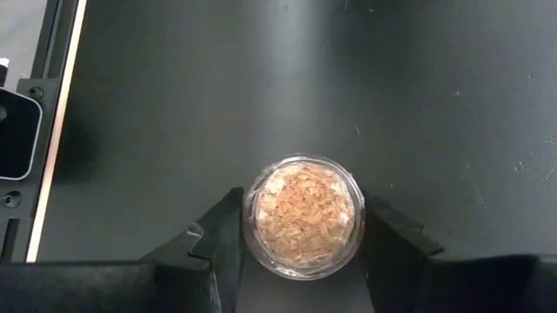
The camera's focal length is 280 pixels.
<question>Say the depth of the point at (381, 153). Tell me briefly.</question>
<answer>Roughly 14.1 cm.</answer>
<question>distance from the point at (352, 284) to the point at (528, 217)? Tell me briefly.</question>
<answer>Roughly 8.7 cm.</answer>
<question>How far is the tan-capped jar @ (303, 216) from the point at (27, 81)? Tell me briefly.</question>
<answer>About 17.9 cm.</answer>
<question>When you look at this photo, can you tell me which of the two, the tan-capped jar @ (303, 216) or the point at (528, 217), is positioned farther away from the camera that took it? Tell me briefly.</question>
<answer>The point at (528, 217) is deeper.</answer>
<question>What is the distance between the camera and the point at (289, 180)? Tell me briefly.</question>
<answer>Somewhere near 8.9 cm.</answer>
